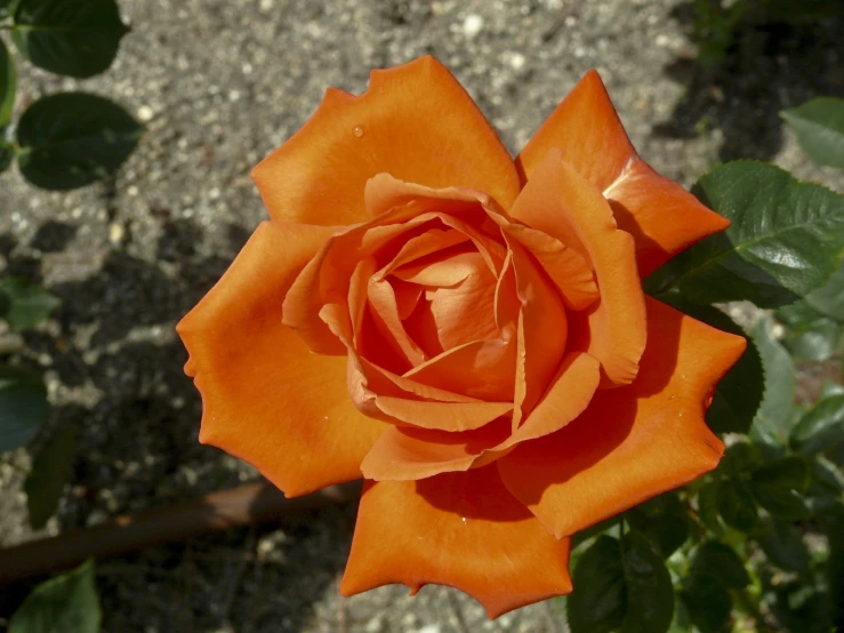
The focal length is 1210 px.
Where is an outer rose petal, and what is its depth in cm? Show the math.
Pixel: (273, 373)
Endpoints: (241, 251), (310, 491)
Span in the image = sqrt((310 - 241)**2 + (491 - 251)**2) = 250 px
Real span ~ 4.8 cm
Distance from the camera = focal length * real span / span in the image = 1210 * 4.8 / 250 = 23.2 cm
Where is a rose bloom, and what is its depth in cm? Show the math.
Pixel: (461, 331)
Endpoints: (270, 158), (640, 501)
Span in the image = sqrt((640 - 270)**2 + (501 - 158)**2) = 505 px
Real span ~ 9.4 cm
Distance from the camera = focal length * real span / span in the image = 1210 * 9.4 / 505 = 22.5 cm
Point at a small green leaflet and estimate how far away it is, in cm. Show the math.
Pixel: (74, 139)
Endpoints: (18, 154), (141, 126)
Span in the image = sqrt((141 - 18)**2 + (154 - 126)**2) = 126 px
Real span ~ 3.5 cm
Distance from the camera = focal length * real span / span in the image = 1210 * 3.5 / 126 = 33.6 cm
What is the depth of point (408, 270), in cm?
22.0
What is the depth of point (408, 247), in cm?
21.7
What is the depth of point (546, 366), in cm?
22.0
